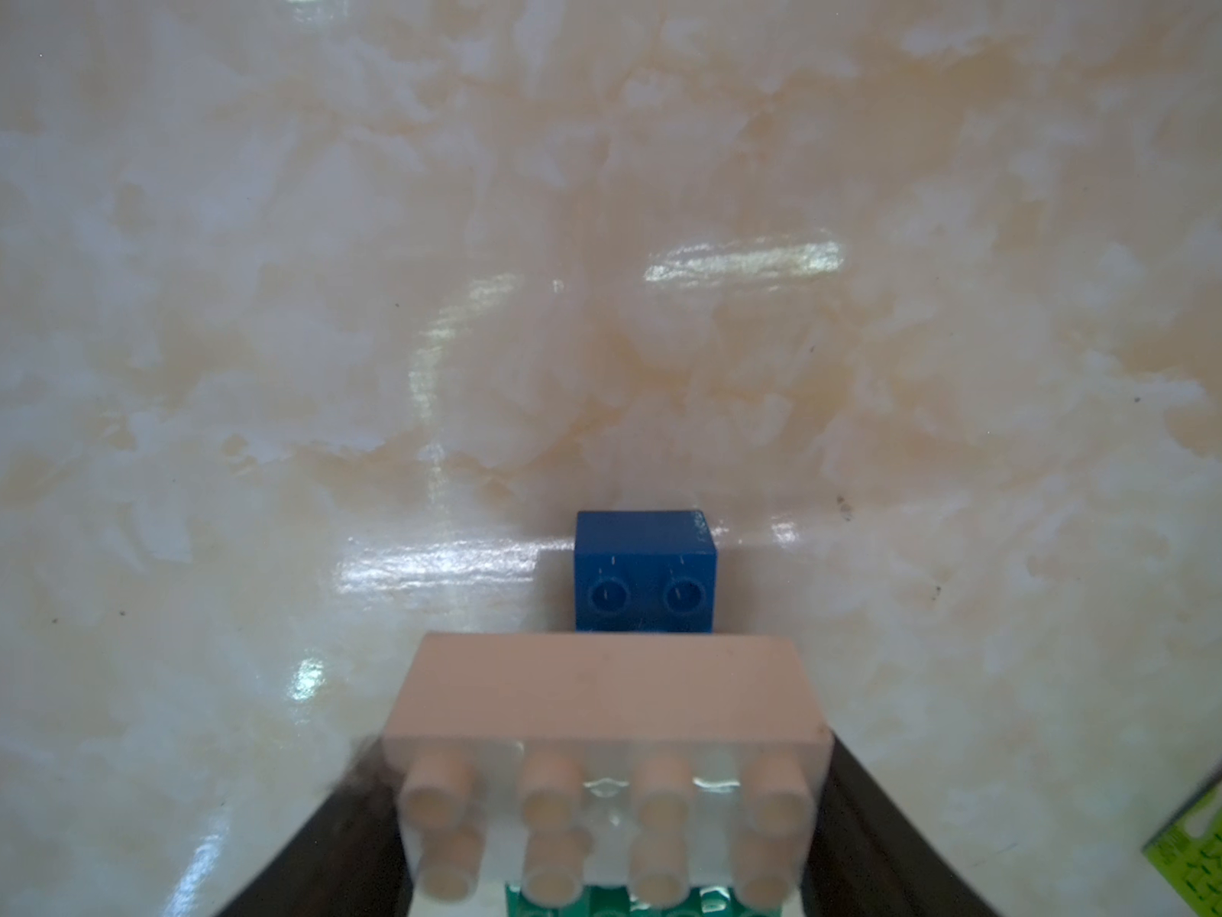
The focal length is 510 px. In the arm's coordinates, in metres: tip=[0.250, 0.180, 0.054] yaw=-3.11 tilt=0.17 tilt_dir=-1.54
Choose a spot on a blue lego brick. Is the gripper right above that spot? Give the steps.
Blue lego brick: at (644, 555)
Spot straight below the gripper: (597, 744)
Gap right in the image ≈ 0.010 m
Gap up in the image ≈ 0.025 m
Image right, in the arm's axes = (cos(yaw), sin(yaw)) = (cos(-3.11), sin(-3.11)) = (-1.000, -0.032)
Image up, in the arm's axes = (-sin(yaw), cos(yaw)) = (0.032, -1.000)
Move = gap right * image right + gap up * image up = 0.010 * (-1.000, -0.032) + 0.025 * (0.032, -1.000) = (-0.009, -0.025) m
Target = tip + move = (0.250, 0.180) + (-0.009, -0.025) = (0.241, 0.155) m
Distance to move = sqrt((-0.009)^2 + (-0.025)^2) = 0.027 m
Lined up (within 0.02 m)? 0.027 >= 0.02, so no
